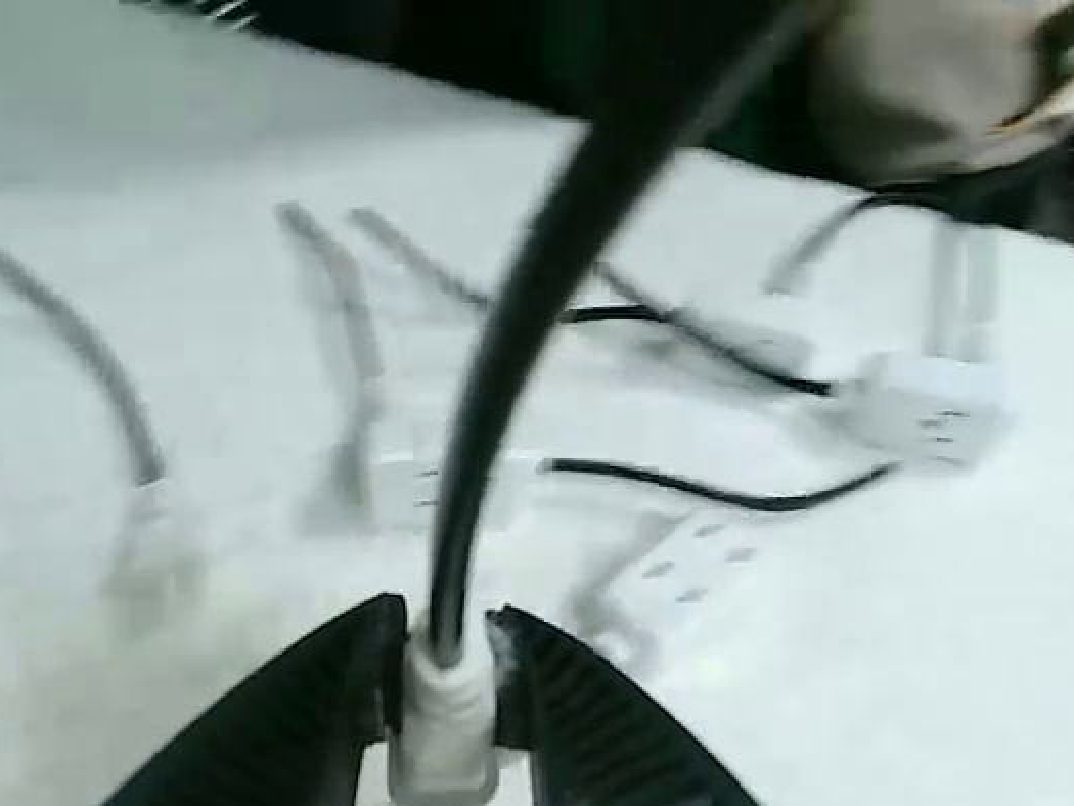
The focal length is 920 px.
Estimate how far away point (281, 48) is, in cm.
51.6
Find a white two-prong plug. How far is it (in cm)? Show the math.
Pixel: (442, 725)
Endpoints: (401, 721), (494, 721)
Apparent size = 494 - 401 = 93 px
Actual size: about 1.2 cm
Depth = focal length * actual size / apparent size = 920 * 1.2 / 93 = 11.9 cm
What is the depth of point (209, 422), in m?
0.331
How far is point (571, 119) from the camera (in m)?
0.472
